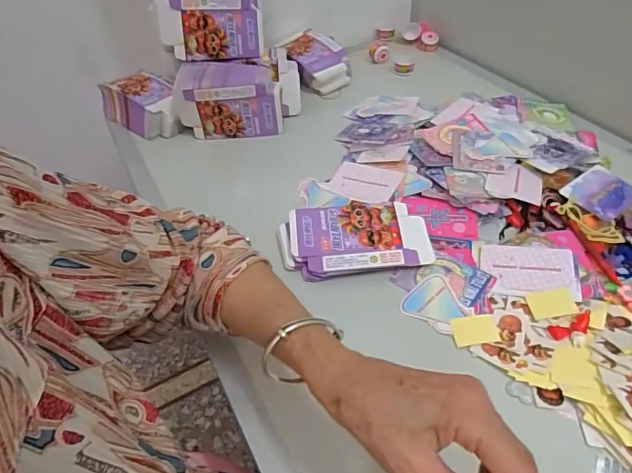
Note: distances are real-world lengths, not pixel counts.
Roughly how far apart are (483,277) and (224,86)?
0.421 meters

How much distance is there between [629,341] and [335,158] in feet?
1.445

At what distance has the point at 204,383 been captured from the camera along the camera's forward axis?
1.102 meters

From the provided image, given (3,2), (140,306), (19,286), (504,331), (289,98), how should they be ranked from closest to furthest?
1. (19,286)
2. (140,306)
3. (504,331)
4. (289,98)
5. (3,2)

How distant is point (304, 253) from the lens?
0.490m

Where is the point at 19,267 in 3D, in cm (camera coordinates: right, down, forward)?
(-14.4, 1.5, 22.2)

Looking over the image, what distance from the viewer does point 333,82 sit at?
776 mm

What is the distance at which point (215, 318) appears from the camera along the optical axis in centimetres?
36.0

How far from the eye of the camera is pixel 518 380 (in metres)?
0.397

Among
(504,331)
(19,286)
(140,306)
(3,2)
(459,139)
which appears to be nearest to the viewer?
(19,286)

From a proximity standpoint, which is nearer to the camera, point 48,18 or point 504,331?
point 504,331

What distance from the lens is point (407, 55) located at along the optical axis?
0.849 m

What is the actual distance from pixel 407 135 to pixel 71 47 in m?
0.708

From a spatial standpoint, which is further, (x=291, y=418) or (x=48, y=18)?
(x=48, y=18)

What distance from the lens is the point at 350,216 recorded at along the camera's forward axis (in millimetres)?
515

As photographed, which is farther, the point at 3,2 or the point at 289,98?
the point at 3,2

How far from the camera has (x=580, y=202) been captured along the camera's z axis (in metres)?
0.528

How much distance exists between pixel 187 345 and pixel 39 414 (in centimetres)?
100.3

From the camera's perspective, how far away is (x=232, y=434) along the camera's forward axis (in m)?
1.023

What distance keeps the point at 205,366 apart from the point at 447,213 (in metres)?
0.809

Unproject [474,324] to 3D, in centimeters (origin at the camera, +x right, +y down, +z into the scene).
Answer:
(15.0, 8.4, 43.5)

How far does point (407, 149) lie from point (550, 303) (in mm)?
271

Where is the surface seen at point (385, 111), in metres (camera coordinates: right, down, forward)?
(0.110, -0.197, 0.721)
